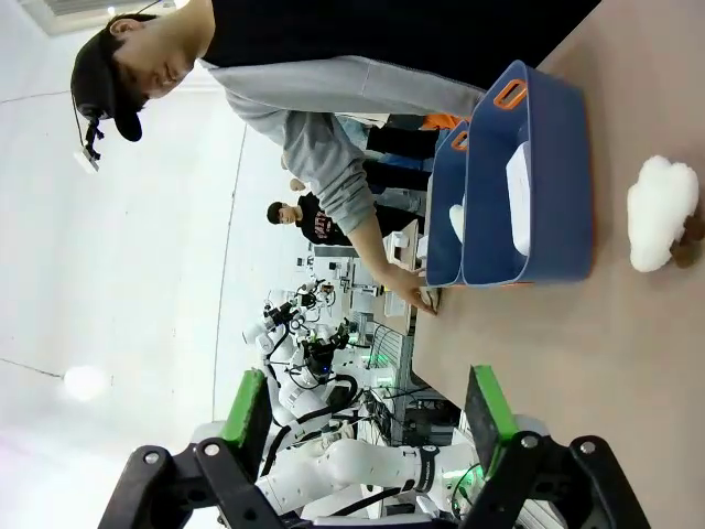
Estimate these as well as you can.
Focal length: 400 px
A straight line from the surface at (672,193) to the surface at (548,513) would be 0.61 m long.
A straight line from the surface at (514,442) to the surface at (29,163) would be 5.77 m long.
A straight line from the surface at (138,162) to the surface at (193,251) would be 1.33 m long.
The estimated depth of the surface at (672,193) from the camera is 0.24 m.
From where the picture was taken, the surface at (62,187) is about 3.90 m away.
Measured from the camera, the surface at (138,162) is 4.20 m away.
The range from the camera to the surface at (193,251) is 4.30 m.
